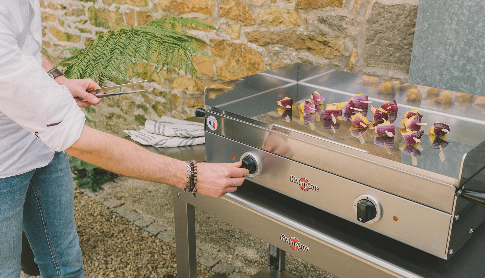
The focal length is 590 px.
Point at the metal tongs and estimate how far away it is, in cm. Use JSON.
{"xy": [112, 88], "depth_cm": 171.3}
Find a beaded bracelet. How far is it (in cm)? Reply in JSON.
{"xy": [188, 176], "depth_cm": 148.8}
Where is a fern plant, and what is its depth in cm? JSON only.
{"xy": [138, 51], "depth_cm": 195.8}
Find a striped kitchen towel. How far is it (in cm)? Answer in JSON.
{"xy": [169, 133], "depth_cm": 195.8}
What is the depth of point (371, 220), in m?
1.305
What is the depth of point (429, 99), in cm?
158.7
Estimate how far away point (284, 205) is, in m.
1.517
